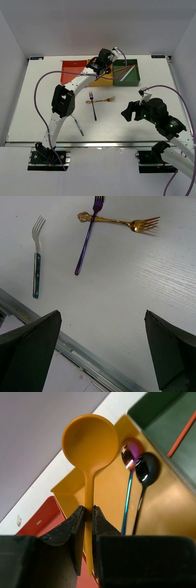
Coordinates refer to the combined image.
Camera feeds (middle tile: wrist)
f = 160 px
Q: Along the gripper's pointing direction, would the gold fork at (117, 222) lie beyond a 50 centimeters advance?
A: No.
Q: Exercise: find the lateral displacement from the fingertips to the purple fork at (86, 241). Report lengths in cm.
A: 4.9 centimeters to the left.
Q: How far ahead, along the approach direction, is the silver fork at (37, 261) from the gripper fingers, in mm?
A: 243 millimeters.
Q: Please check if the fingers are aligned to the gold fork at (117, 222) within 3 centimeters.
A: No.
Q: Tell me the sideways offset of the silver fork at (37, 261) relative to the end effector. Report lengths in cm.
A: 18.1 centimeters to the left.
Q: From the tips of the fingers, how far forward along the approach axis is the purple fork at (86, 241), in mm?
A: 250 millimeters.
